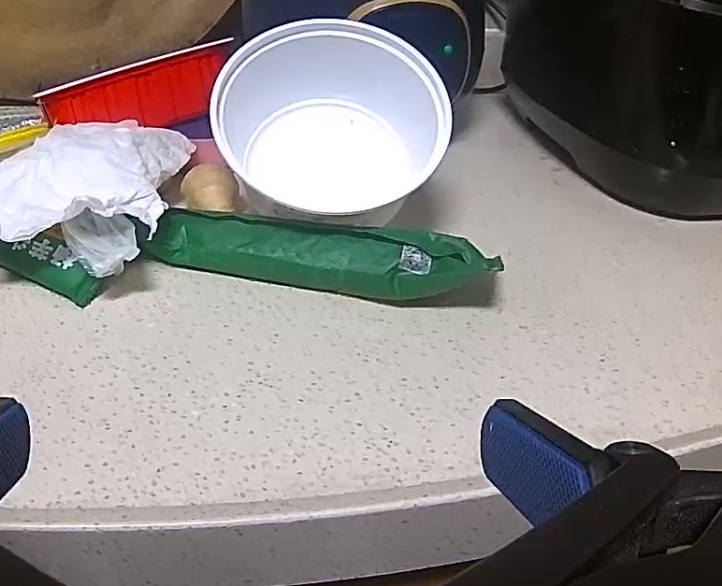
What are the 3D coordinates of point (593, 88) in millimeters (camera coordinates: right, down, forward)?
(185, -154, 503)

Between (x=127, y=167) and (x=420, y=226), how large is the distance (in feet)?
0.67

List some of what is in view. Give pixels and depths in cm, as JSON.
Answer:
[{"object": "tipped white bowl", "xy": [330, 121], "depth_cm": 44.8}, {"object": "speckled desk", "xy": [244, 355], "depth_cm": 35.6}, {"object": "open black rice cooker", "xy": [665, 75], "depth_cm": 45.0}, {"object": "red tray", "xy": [137, 89], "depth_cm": 50.5}, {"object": "crumpled white tissue", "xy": [80, 192], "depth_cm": 37.5}]

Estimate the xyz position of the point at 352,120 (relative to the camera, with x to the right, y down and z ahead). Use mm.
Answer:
(-5, -114, 449)

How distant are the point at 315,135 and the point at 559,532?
0.39 meters

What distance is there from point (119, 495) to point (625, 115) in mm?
423

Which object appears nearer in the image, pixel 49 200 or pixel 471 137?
pixel 49 200

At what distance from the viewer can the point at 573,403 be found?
1.112ft

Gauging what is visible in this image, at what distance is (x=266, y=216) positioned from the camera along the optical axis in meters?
0.41

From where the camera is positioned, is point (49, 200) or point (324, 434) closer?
point (324, 434)

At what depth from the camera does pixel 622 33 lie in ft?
1.51

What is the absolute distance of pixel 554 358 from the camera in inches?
14.51

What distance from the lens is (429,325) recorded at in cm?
38.6

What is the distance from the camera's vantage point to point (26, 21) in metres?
0.60

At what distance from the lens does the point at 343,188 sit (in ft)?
1.36

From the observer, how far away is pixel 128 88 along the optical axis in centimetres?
50.1

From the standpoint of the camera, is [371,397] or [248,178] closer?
[371,397]

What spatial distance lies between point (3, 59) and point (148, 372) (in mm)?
459
